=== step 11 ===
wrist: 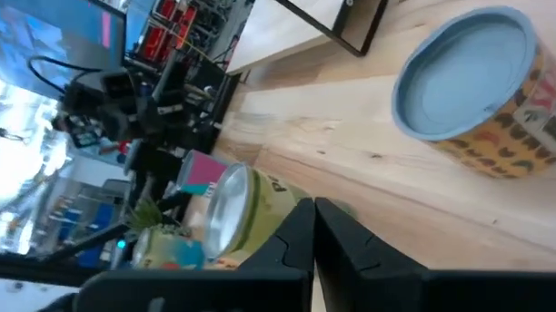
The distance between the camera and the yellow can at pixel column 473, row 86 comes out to 12 cm.
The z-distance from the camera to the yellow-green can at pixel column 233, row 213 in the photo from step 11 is 19 cm.
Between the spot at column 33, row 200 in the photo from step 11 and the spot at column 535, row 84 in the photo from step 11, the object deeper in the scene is the spot at column 33, row 200 in the photo from step 11.
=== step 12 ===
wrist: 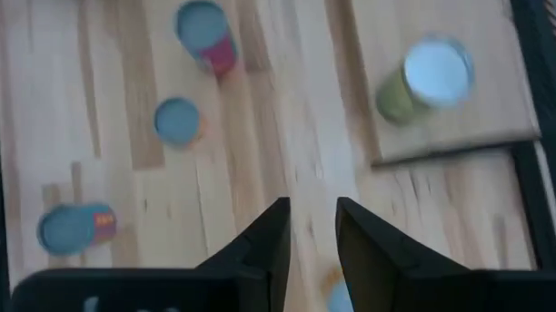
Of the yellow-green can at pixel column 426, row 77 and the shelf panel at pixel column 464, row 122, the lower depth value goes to the yellow-green can.
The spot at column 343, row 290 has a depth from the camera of 35 cm.
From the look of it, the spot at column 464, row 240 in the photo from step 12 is 40 cm from the camera.
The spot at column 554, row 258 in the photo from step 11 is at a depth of 12 cm.
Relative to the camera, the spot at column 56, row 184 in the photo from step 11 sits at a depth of 337 cm.
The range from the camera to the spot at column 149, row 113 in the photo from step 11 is 50 cm.
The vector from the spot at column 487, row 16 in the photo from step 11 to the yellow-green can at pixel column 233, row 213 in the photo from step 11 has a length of 17 cm.
